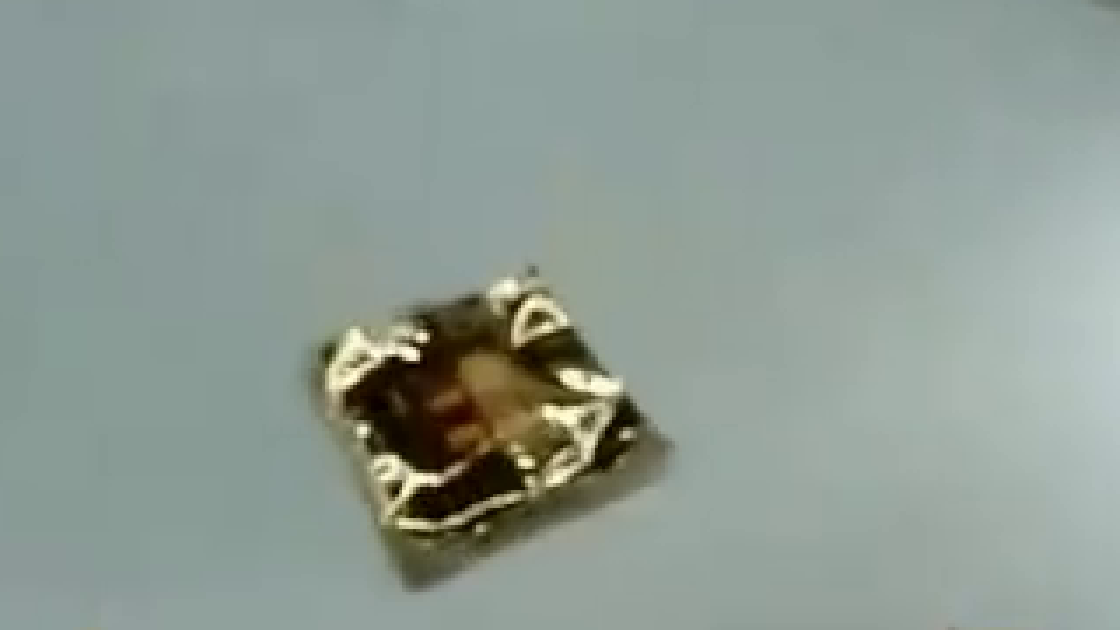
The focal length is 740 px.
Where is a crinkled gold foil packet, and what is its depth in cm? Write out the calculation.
Pixel: (481, 418)
Edges: (362, 467), (597, 359)
Apparent span = sqrt((597 - 362)^2 + (467 - 359)^2) = 259 px
Real span ≈ 6.1 cm
Distance from the camera = focal length * real span / apparent span = 740 * 6.1 / 259 = 17.4 cm
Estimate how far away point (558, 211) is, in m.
0.212
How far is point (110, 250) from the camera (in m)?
0.196
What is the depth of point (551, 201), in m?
0.215
